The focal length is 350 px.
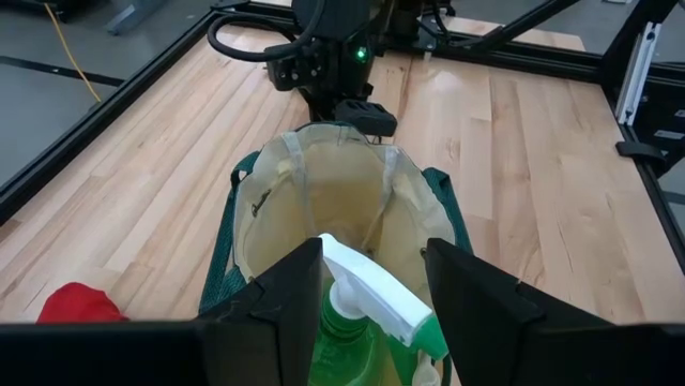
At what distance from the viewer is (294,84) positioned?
325mm

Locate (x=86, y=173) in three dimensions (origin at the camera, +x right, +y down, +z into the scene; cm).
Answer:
(-31.3, -2.8, 41.4)

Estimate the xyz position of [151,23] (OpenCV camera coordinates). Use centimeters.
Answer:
(-139.0, -124.1, 246.0)

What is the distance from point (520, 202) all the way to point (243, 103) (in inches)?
16.06

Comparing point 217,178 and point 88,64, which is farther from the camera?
point 88,64

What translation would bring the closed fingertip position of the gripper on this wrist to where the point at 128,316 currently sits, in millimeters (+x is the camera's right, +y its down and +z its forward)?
(-205, 89, 200)

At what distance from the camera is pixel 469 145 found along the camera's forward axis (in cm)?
48.7

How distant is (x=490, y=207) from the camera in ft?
1.368

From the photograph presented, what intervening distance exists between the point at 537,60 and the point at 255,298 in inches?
28.08

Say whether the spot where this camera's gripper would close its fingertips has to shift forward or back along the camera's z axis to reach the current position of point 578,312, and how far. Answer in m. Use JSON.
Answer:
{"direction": "back", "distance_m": 0.049}

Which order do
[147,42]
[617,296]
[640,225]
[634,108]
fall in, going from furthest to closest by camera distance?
[147,42], [634,108], [640,225], [617,296]

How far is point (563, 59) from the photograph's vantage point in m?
0.625

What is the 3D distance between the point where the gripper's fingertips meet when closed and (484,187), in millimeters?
368

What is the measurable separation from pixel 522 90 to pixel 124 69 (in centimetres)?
229.8

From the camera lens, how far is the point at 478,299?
0.238 feet

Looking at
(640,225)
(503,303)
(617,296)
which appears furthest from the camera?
(640,225)

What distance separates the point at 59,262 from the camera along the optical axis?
13.34 inches

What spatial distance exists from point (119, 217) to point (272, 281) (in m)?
0.381

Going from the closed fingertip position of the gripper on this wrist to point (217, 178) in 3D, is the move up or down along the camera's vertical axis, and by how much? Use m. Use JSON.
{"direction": "up", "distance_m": 0.041}

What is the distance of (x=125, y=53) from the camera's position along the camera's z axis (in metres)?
2.195

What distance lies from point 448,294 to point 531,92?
60.5 cm

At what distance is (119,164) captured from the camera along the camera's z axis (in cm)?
42.6

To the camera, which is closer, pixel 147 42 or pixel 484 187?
pixel 484 187

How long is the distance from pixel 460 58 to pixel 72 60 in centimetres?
244.3

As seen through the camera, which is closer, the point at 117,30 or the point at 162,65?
the point at 162,65

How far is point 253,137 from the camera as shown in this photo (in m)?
0.473

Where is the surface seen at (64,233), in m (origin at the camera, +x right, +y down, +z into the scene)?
(-0.295, 0.039, 0.360)
